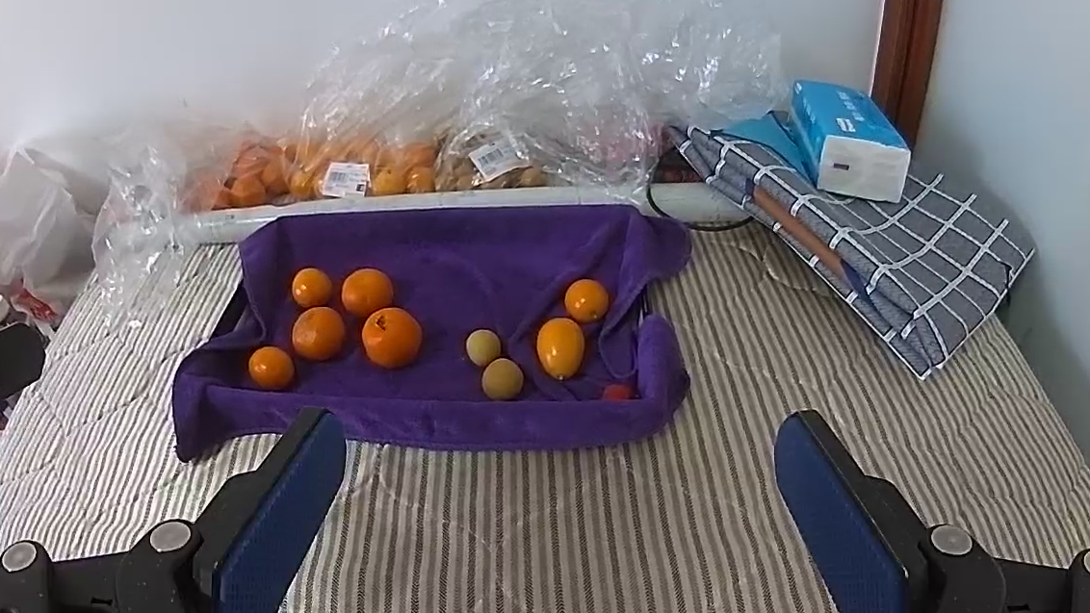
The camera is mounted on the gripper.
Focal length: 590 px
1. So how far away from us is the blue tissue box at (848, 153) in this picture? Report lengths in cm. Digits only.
47.2
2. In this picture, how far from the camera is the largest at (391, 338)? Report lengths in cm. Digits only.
39.2
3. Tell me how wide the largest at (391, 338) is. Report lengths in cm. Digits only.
4.4
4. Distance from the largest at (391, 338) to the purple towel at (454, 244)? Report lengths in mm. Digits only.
133
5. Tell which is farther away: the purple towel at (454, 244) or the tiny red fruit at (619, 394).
purple towel
